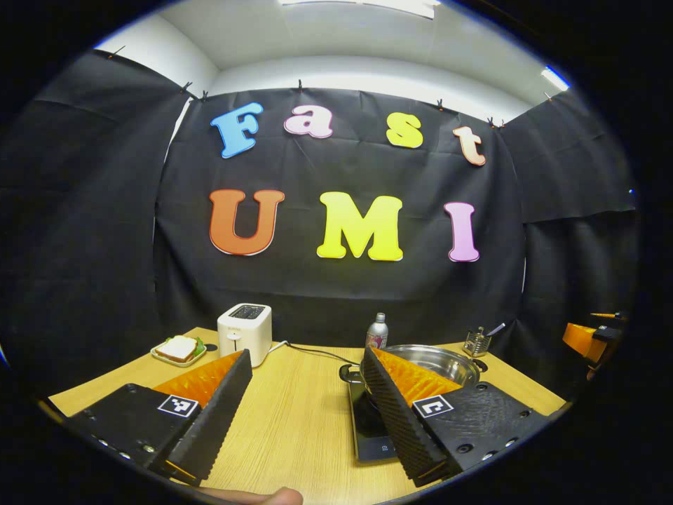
[request] Checking: how far is the point at (188, 237) from my camera right now?
[reply] about 28.3 in
[request] What is the distance between the camera and the point at (409, 323)?
[reply] about 32.9 in
[request] How far is it from the point at (468, 182) over to the point at (188, 237)?
[reply] about 48.7 in
[request] What's the distance from my viewpoint to the point at (295, 184)?
[reply] about 31.3 in
[request] Say the depth of the point at (468, 182).
[reply] about 34.4 in
[request] How far from the camera would you say the point at (263, 261) is?
[reply] about 30.2 in
[request] what's the real distance the point at (498, 261) to the point at (292, 317)
[reply] about 38.4 in
